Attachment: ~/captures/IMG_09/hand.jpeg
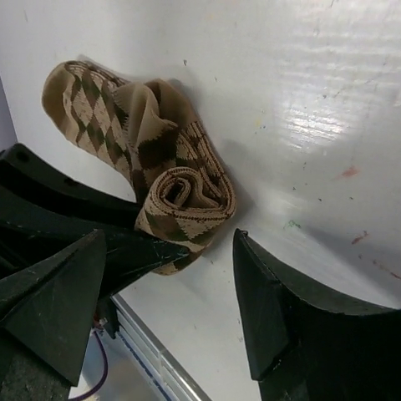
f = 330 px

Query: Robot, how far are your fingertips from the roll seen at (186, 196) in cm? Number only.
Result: 3
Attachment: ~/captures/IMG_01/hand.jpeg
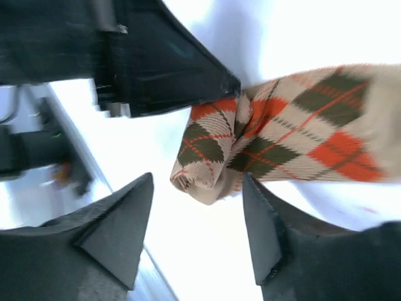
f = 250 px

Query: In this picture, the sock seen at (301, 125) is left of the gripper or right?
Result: right
